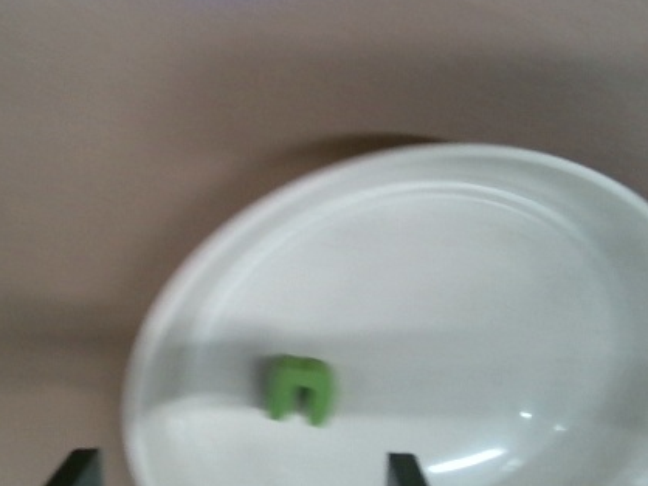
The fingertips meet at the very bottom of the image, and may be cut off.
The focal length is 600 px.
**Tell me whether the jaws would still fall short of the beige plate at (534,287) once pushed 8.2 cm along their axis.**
no

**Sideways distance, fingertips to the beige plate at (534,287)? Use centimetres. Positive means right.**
9.4

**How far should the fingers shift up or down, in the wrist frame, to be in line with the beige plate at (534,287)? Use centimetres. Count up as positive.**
4.5

